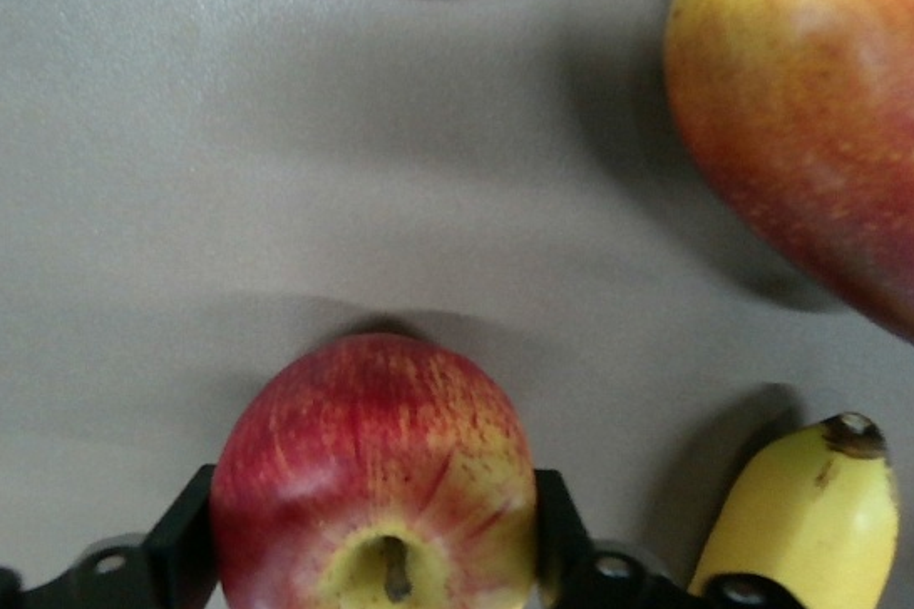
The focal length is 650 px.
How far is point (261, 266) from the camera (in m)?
0.173
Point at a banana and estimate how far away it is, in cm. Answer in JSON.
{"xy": [807, 521], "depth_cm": 16.1}
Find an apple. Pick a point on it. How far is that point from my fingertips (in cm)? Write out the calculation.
Where the fingertips would meet: at (379, 515), depth ≈ 16.4 cm
Apple: at (372, 487), depth ≈ 12.1 cm
Forward = object depth - fingertip depth = 12.1 - 16.4 = -4.3 cm
Right of the fingertips ≈ 0.1 cm
Down from the fingertips ≈ -2.2 cm
Distance = √(forward² + right² + down²) = √((-4.3)² + 0.1² + (-2.2)²) = 4.8 cm
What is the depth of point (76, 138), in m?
0.162
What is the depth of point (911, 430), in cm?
18.9
